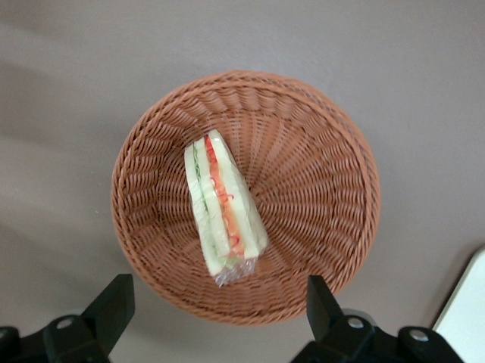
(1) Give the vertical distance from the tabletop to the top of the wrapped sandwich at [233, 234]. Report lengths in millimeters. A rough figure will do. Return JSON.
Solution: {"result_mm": 132}
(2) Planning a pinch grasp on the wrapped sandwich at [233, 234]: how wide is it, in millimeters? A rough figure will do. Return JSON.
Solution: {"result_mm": 58}
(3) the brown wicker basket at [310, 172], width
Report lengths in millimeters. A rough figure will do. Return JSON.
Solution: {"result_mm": 288}
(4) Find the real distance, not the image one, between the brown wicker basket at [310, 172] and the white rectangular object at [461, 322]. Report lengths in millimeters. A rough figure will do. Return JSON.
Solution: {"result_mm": 314}
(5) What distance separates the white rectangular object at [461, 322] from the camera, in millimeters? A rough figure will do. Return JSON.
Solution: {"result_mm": 412}
